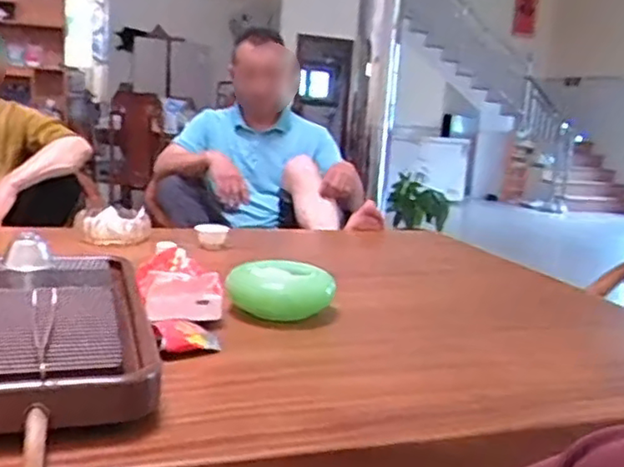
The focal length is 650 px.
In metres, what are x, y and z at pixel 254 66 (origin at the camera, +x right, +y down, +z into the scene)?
(-0.166, -0.487, 1.898)

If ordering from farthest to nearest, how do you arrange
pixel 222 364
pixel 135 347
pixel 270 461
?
1. pixel 222 364
2. pixel 135 347
3. pixel 270 461

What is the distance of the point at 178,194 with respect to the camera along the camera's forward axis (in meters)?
1.76

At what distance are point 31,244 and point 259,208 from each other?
113.1 cm

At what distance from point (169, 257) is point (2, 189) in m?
0.75

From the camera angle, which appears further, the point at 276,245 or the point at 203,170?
the point at 203,170

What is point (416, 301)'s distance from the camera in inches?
37.44

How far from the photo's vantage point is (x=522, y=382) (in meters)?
0.68

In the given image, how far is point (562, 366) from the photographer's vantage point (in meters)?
0.72

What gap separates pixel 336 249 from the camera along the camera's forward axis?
4.192 ft

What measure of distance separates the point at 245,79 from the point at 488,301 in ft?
4.04

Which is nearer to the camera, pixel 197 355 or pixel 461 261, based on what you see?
pixel 197 355

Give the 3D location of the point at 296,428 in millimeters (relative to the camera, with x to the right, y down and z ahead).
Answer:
(-13, 163, 547)

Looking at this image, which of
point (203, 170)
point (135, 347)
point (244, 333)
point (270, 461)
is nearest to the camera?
point (270, 461)

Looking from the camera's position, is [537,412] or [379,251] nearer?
[537,412]

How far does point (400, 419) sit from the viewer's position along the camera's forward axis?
0.58 m

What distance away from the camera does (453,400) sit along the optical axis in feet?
2.05

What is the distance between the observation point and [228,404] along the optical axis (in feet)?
1.90

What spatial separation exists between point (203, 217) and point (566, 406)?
131.9 cm

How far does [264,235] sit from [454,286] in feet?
1.25

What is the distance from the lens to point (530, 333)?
841mm

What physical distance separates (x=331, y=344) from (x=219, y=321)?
0.13 metres

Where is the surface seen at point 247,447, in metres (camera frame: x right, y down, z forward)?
(-0.051, 0.168, 0.512)
